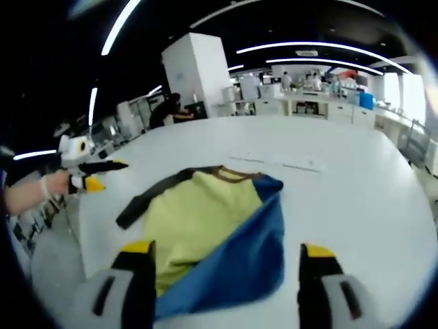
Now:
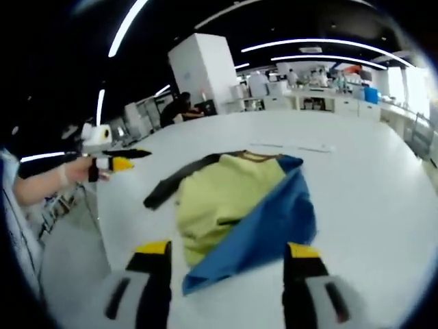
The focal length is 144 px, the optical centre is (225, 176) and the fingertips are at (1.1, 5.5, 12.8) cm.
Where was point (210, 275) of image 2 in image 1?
[163, 313]
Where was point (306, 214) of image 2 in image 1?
[275, 259]
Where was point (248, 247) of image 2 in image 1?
[202, 292]
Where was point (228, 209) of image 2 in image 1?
[181, 250]
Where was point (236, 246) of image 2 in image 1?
[189, 290]
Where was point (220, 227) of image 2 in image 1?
[174, 268]
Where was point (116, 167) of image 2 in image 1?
[89, 187]
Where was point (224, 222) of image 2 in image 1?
[178, 263]
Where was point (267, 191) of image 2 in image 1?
[237, 223]
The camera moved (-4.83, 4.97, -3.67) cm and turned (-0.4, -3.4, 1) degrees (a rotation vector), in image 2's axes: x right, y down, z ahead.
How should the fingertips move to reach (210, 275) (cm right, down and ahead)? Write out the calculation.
Same point in image 1: (163, 313)
Lens distortion: too large to triangulate
Depth ≈ 14.6 cm
Right of the camera ≈ -1.9 cm
Down from the camera ≈ 12.0 cm
Offset = (right, down, depth) - fingertips = (-1.9, 12.0, 14.6) - (1.1, 5.5, 12.8) = (-3.0, 6.5, 1.8) cm
Between the fingers? no
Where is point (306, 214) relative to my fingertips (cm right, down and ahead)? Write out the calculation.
Same point in image 1: (275, 259)
Lens distortion: too large to triangulate
Depth ≈ 20.1 cm
Right of the camera ≈ 13.1 cm
Down from the camera ≈ 6.1 cm
Offset = (right, down, depth) - fingertips = (13.1, 6.1, 20.1) - (1.1, 5.5, 12.8) = (12.0, 0.6, 7.3) cm
Between the fingers? no
